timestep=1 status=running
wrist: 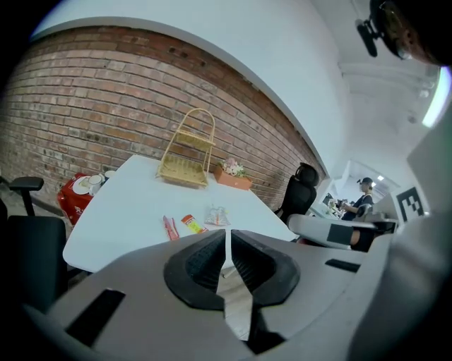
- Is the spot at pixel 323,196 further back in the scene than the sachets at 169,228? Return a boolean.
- True
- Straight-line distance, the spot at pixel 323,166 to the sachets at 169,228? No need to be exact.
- About 2.29 m.
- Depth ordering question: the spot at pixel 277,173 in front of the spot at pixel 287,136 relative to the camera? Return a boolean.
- False
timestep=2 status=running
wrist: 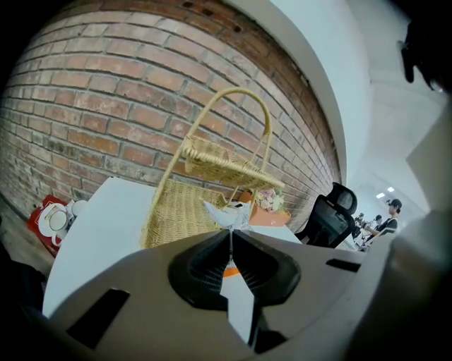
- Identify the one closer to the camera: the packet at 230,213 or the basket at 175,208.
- The packet.
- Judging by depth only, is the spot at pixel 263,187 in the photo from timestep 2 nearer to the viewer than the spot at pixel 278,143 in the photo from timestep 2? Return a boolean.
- True
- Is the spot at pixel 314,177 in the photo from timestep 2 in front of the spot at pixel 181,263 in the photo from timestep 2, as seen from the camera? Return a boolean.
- False
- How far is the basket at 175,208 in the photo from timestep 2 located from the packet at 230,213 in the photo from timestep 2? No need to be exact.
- About 0.22 m.
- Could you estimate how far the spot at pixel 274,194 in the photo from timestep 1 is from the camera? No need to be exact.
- About 1.29 m.
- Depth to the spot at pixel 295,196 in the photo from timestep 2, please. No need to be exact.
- About 0.78 m.
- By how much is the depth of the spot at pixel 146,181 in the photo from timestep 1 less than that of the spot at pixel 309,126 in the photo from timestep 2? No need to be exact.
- 0.12 m.
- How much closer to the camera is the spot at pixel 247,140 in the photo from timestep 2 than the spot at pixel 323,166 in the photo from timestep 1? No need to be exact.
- 1.14 m.
